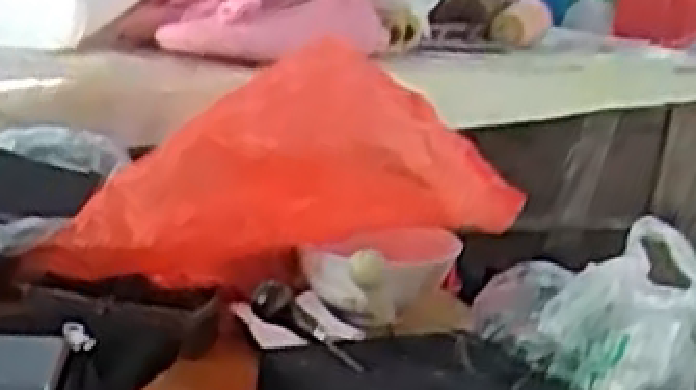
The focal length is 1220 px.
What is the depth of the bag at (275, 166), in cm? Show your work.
Opposite edges: (25, 268), (488, 160)
Physical size ~ 32.2 cm
Size in pixels = sqrt((488 - 25)**2 + (268 - 160)**2) = 475 px
Distance = focal length * physical size / size in pixels = 1220 * 32.2 / 475 = 82.7 cm
